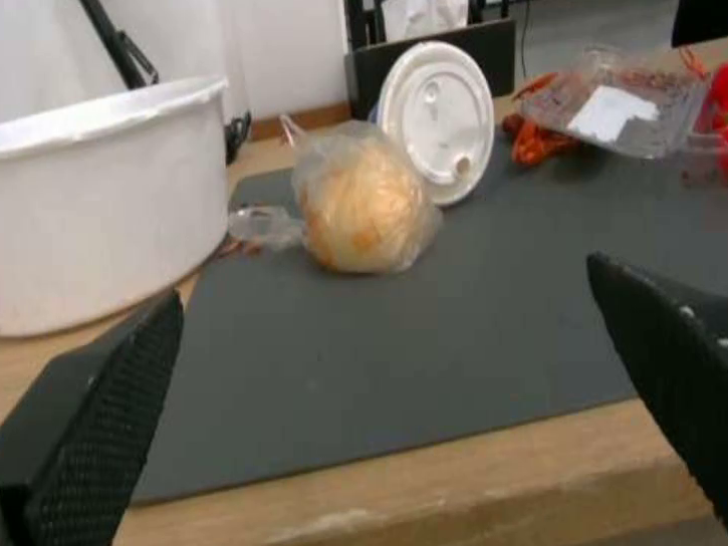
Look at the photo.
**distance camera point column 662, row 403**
0.097 m

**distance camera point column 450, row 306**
0.265 m

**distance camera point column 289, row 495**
0.186 m

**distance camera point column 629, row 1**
2.771 m

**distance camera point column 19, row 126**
0.404 m

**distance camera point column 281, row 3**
0.679 m

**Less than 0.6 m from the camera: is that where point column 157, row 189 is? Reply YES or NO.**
YES

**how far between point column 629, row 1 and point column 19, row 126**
3.161 m

